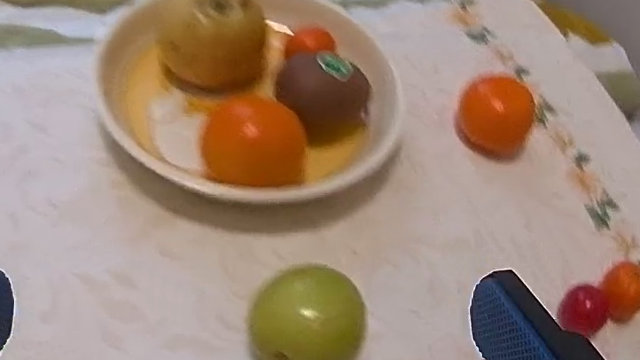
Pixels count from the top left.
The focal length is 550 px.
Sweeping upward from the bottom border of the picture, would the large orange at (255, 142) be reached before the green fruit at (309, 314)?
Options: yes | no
no
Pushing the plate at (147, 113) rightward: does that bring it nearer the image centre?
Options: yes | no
yes
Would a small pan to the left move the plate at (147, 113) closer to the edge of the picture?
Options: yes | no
no
